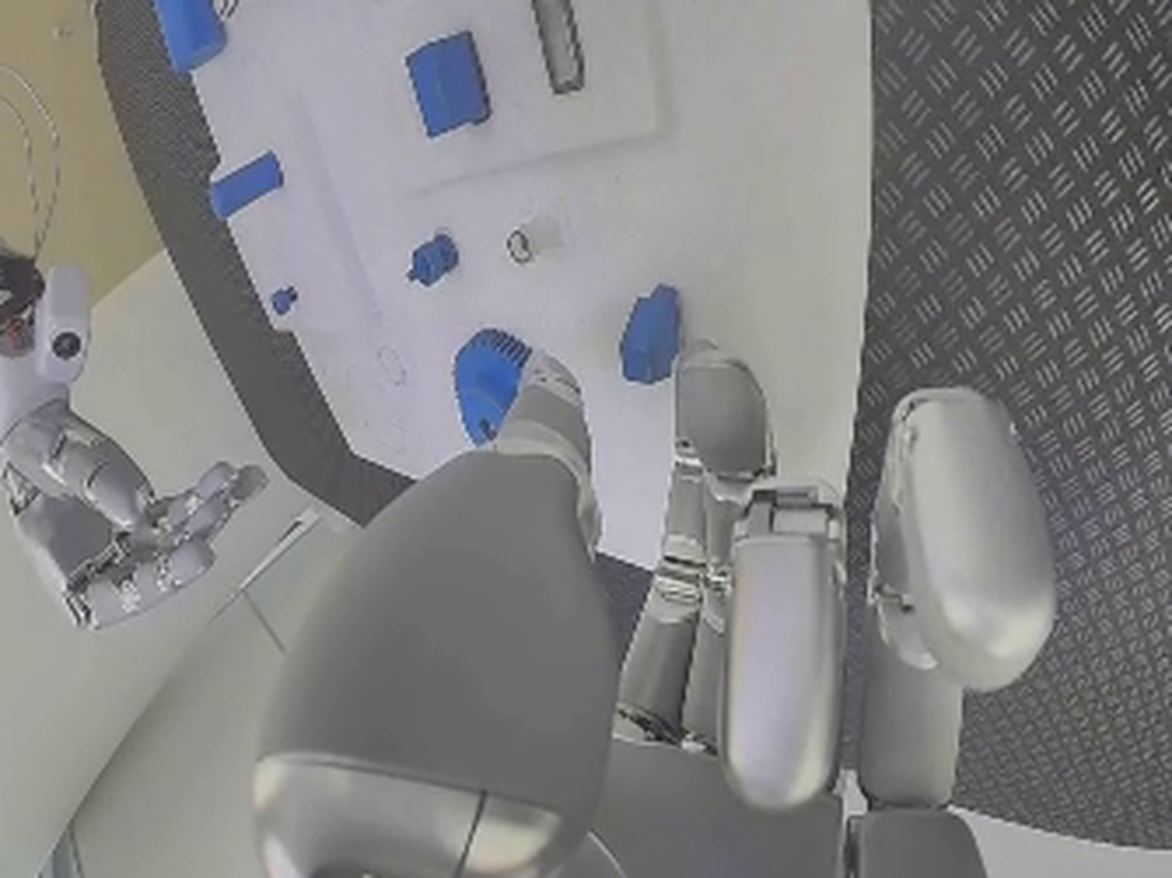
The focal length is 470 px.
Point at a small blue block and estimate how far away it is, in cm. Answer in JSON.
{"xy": [446, 75], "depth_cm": 11.4}
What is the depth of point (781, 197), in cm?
10.7
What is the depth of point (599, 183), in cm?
13.1
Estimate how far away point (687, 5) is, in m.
0.091
